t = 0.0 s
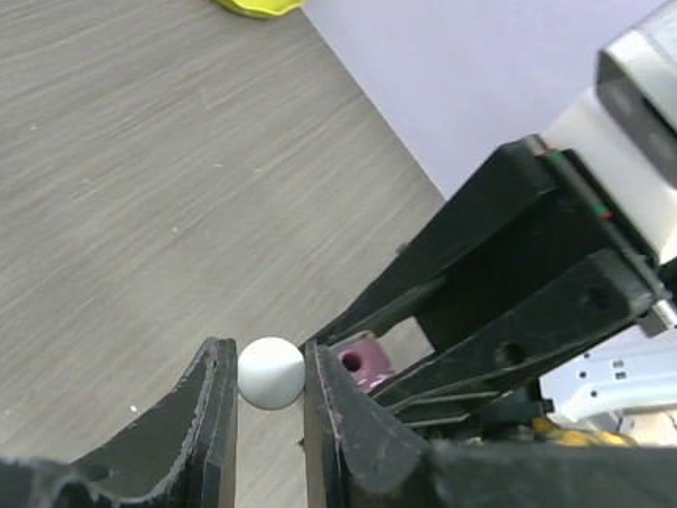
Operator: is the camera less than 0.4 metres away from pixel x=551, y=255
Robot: Yes.
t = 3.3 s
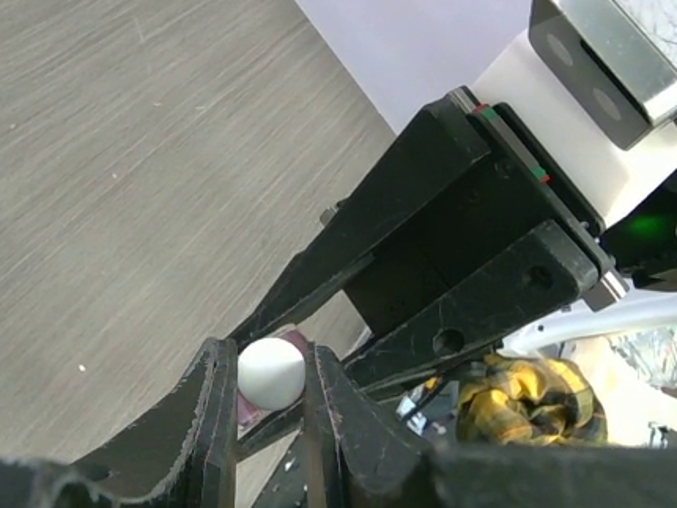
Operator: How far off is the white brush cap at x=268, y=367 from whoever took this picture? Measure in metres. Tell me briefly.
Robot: It's about 0.132 metres away.
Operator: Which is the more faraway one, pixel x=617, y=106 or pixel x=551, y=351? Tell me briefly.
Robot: Pixel x=551, y=351 is further away.
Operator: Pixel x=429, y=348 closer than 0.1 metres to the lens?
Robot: No.
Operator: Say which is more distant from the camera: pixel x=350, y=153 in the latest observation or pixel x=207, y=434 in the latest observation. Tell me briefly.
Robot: Pixel x=350, y=153 in the latest observation is the farther one.
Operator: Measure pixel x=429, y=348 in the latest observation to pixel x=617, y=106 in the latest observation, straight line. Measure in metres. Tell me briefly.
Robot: Looks like 0.083 metres.
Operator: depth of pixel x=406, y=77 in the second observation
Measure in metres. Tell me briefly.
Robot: It's 0.813 metres away.
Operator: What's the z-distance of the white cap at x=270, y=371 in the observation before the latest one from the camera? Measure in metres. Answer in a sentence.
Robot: The camera is 0.150 metres from the white cap at x=270, y=371 in the observation before the latest one.
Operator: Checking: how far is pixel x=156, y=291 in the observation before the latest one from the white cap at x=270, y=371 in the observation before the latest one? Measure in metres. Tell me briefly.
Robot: The distance is about 0.414 metres.
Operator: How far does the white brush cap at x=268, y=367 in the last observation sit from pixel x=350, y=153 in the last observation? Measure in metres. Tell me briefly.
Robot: Somewhere around 0.642 metres.
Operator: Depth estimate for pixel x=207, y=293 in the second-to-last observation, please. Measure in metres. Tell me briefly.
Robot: I'd estimate 0.570 metres.
